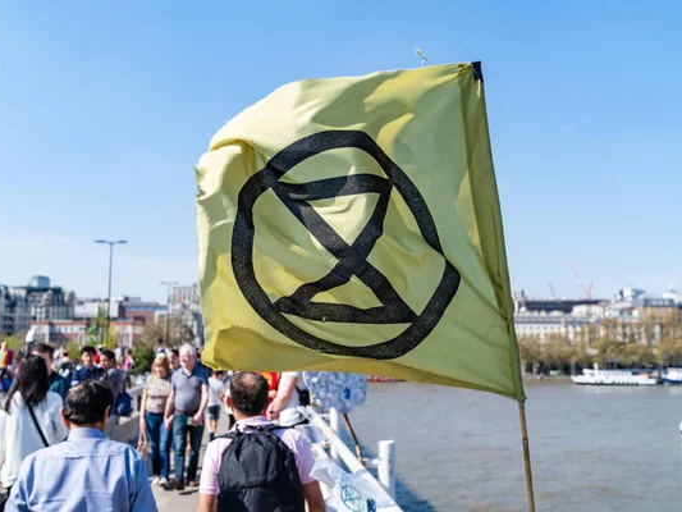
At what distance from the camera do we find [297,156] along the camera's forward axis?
3.82 meters

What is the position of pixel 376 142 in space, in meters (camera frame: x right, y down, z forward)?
(0.19, -0.59, 3.85)

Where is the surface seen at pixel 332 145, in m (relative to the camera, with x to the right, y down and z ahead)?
(-0.05, -0.57, 3.83)

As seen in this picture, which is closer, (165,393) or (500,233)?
(500,233)

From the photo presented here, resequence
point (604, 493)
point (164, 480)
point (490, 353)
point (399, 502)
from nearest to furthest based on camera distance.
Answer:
point (490, 353) < point (164, 480) < point (399, 502) < point (604, 493)

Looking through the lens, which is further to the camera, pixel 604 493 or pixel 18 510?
pixel 604 493

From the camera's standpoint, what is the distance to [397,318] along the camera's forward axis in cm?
370

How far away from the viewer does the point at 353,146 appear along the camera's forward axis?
383 centimetres

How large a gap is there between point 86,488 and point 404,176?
2.08 metres

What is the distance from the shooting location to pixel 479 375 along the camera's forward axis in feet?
11.6

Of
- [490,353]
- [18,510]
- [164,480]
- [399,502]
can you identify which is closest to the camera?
[18,510]

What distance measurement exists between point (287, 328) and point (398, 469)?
20943 millimetres

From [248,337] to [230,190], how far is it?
76 centimetres

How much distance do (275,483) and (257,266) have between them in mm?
1110

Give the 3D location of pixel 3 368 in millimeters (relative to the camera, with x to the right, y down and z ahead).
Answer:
(-8082, 2678, 17570)

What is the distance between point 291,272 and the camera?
12.4ft

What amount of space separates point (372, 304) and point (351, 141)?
85cm

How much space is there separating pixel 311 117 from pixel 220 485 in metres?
1.85

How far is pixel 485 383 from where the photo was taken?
3.50 metres

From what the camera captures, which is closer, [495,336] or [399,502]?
[495,336]

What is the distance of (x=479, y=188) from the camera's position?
369 cm

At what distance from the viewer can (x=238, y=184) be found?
3.82 m

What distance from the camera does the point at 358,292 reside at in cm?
374
